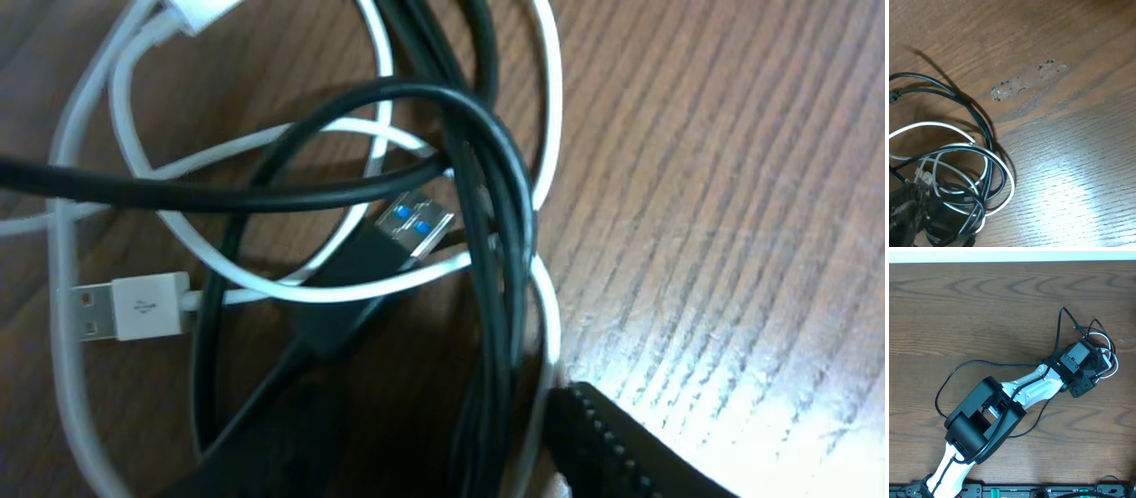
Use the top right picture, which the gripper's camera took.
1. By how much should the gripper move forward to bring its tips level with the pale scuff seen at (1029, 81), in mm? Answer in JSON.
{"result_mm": 145}
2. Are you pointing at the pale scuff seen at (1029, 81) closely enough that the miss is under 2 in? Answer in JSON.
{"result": true}
